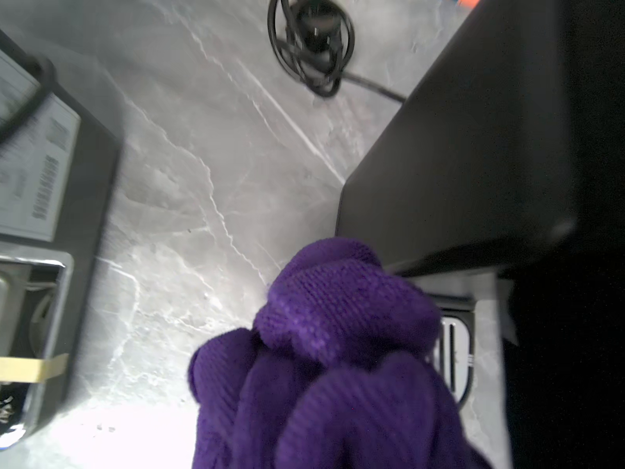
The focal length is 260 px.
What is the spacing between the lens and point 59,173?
0.530ft

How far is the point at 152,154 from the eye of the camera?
0.233 metres

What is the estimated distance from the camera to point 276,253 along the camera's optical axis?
0.763ft

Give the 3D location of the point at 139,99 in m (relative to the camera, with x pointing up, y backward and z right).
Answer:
(0.119, -0.241, -0.163)

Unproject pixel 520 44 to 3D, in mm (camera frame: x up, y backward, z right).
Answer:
(49, -72, 57)

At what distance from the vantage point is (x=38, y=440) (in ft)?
0.607

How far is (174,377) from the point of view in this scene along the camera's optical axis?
8.02 inches

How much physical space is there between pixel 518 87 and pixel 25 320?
272 mm

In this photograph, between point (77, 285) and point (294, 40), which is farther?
point (294, 40)

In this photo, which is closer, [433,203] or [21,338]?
[433,203]

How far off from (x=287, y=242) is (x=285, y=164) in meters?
0.070

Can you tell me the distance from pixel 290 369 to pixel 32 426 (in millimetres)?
213

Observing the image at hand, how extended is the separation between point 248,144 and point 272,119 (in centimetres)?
3.4

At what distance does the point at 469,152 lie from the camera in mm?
86

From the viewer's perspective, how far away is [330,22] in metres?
0.230

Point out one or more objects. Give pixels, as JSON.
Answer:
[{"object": "drip tray", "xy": [456, 356]}]

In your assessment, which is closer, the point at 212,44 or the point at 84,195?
the point at 84,195

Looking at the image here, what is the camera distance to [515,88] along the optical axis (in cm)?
7.1
